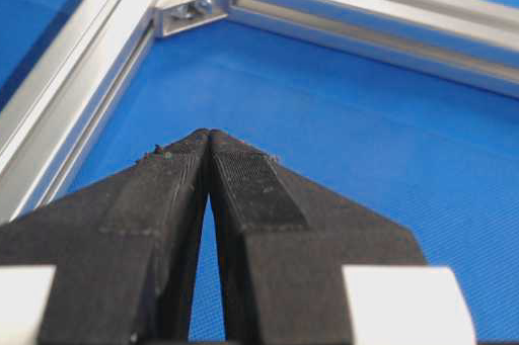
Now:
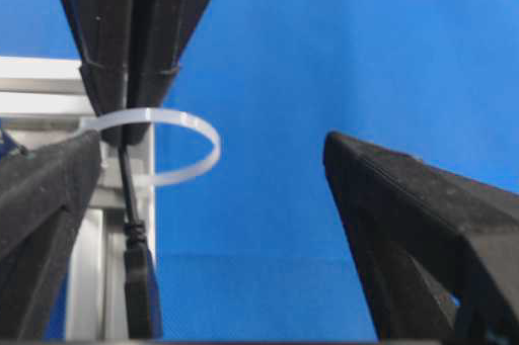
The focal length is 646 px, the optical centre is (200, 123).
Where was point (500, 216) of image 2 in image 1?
on the gripper
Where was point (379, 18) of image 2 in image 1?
out of view
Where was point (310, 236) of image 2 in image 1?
out of view
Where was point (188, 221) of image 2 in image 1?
out of view
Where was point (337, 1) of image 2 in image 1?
out of view
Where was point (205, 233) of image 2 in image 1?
out of view
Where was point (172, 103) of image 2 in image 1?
out of view
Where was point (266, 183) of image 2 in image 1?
out of view
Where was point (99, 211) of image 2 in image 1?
out of view
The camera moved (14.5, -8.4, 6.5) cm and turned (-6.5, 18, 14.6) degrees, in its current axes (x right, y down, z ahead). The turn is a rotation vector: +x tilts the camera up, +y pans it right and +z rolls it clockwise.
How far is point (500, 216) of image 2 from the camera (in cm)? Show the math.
Same point in image 1: it moves with the camera, so can't triangulate
Estimated depth ~ 9.1 cm
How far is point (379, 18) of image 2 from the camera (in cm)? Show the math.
Same point in image 1: out of view, so can't triangulate
Estimated depth ~ 34.6 cm
